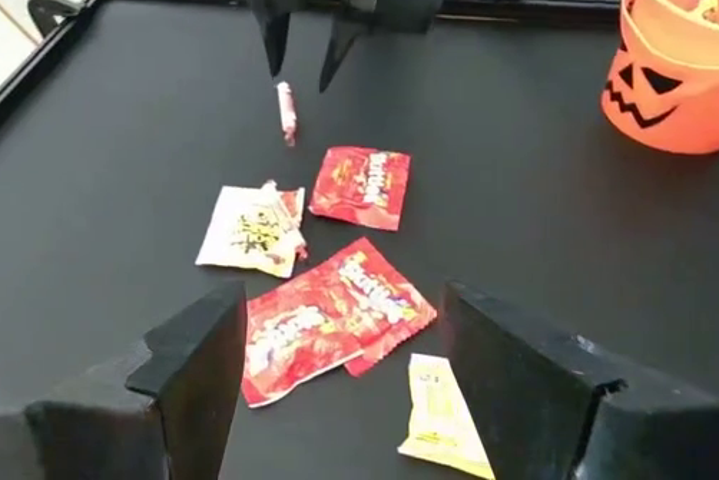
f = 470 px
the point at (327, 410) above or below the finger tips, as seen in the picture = below
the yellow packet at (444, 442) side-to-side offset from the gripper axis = right 7.2 centimetres
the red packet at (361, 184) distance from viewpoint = 38.9 centimetres
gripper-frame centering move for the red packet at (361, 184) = right 4.0 centimetres and down 4.4 centimetres
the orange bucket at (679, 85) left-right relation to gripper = right
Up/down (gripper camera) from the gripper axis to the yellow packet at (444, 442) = down
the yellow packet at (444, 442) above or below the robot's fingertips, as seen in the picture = below
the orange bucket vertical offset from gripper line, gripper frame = up 3.8 centimetres
